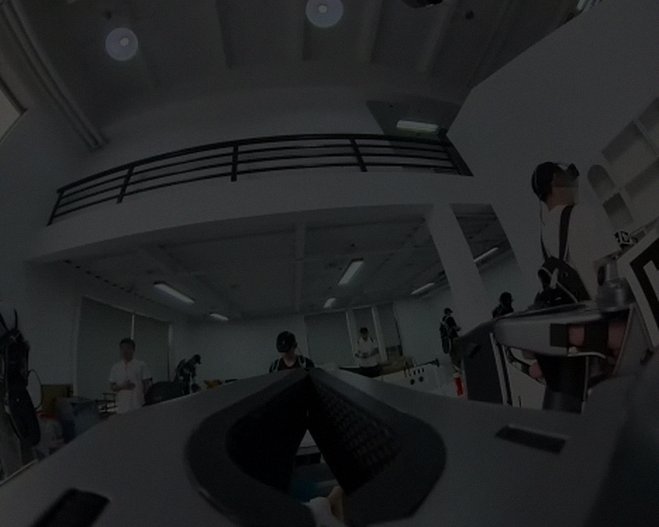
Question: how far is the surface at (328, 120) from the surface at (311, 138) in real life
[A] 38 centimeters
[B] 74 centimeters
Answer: B

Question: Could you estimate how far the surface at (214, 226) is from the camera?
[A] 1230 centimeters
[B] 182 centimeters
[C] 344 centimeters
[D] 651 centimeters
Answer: B

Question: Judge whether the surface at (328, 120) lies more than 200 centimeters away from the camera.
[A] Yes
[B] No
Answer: A

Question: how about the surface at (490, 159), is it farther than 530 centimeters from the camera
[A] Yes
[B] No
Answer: B

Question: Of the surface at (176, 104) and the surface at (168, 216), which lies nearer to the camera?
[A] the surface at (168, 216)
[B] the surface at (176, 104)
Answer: A

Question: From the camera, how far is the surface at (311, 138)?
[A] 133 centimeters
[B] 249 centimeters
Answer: B

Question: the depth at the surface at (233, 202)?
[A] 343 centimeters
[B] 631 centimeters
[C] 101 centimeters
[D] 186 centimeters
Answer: D

